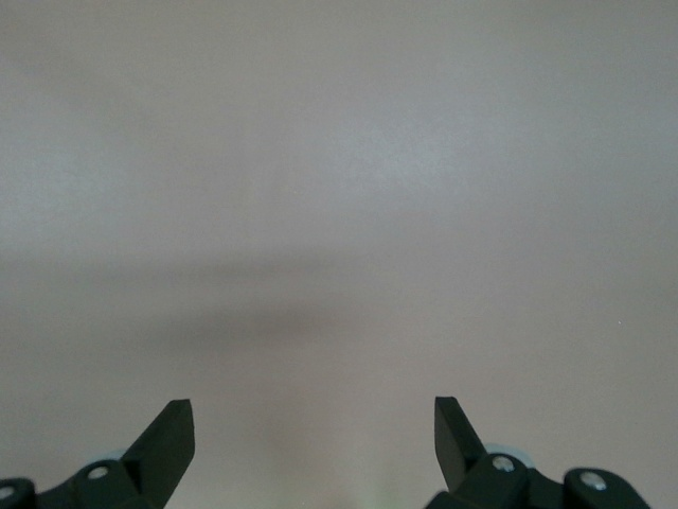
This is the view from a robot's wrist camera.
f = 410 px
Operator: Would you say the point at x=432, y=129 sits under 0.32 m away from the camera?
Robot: No
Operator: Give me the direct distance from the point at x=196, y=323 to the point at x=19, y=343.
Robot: About 0.293 m
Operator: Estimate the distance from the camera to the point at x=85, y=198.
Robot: About 0.623 m
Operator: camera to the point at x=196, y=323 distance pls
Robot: About 0.650 m
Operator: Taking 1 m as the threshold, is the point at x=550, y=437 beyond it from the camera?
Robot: No
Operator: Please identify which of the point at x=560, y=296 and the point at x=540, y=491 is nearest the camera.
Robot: The point at x=540, y=491
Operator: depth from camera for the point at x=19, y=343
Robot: About 0.658 m
